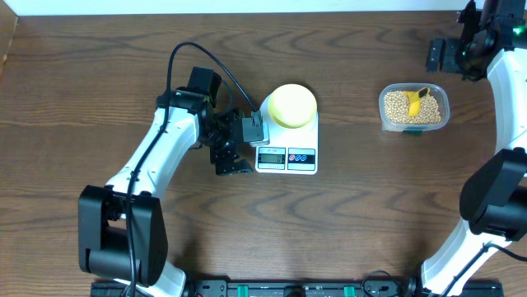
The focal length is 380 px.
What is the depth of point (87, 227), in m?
0.448
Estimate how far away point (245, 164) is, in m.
0.753
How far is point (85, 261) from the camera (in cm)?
46.2
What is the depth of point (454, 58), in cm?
73.8
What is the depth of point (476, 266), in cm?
58.6
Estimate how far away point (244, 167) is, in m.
0.747
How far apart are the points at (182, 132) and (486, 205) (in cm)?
42.6
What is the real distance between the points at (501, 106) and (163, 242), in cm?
50.4
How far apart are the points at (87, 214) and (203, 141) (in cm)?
29.8
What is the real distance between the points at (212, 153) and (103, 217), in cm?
31.0
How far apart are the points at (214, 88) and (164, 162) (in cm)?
24.0
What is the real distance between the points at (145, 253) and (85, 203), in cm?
9.2
